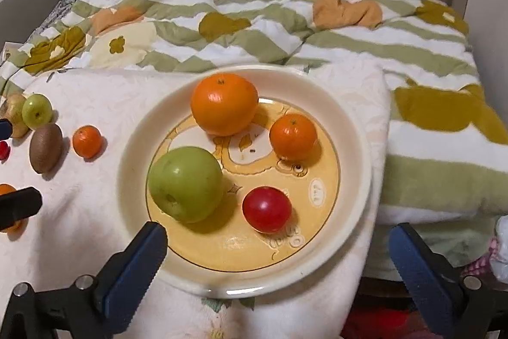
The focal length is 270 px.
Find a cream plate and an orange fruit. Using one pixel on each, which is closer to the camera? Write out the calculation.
Cream plate: pixel (216, 258), depth: about 17.3 cm
Orange fruit: pixel (224, 99), depth: about 20.3 cm
Compare the depths: 17.3 < 20.3
Closer to the camera: cream plate
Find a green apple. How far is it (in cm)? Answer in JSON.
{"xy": [185, 182], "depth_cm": 15.9}
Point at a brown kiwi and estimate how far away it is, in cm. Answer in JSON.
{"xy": [49, 140], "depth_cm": 22.3}
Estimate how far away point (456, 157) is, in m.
0.32
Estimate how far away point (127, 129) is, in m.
0.26
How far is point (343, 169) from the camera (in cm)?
19.7
